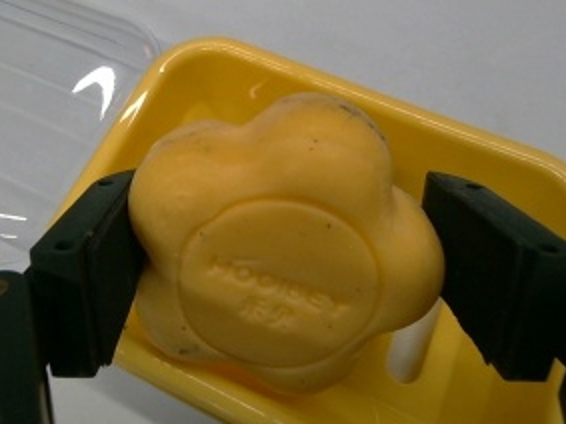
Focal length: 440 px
1. Can you tell whether the flower-shaped yellow soap is broader than 0.09 m?
no
2. Distance of the flower-shaped yellow soap from the lens?
0.071 m
